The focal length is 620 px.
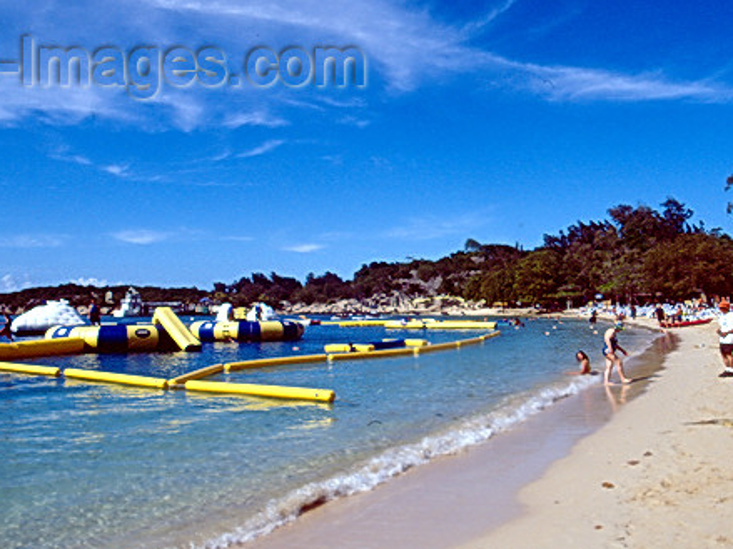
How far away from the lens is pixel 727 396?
35.7ft

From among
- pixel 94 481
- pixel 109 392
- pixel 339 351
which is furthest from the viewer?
pixel 339 351

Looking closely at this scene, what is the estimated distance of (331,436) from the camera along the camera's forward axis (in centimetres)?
928

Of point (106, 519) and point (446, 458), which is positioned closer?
point (106, 519)

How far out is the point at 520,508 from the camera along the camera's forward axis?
560 centimetres

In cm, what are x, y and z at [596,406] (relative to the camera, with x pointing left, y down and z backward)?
(-411, 239, -1162)

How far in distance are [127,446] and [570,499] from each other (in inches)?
231

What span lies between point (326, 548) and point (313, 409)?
701cm

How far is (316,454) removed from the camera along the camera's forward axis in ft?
26.5

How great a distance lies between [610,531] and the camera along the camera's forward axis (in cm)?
476

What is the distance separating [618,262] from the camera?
252ft

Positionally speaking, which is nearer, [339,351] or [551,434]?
[551,434]

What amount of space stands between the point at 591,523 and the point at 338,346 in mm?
19865

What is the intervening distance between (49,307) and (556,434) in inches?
1678

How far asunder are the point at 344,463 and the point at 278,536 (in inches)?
102

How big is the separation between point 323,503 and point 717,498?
336cm

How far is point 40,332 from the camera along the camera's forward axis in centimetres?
4302

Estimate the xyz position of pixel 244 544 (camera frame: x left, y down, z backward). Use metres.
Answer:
(0.99, 2.17, -4.89)

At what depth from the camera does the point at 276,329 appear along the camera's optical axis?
1298 inches

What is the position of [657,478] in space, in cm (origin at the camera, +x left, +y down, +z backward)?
(-273, 194, -617)

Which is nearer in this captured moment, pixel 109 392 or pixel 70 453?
pixel 70 453

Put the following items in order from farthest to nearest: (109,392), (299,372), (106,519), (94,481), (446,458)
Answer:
(299,372)
(109,392)
(446,458)
(94,481)
(106,519)

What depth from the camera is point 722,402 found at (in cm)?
1026
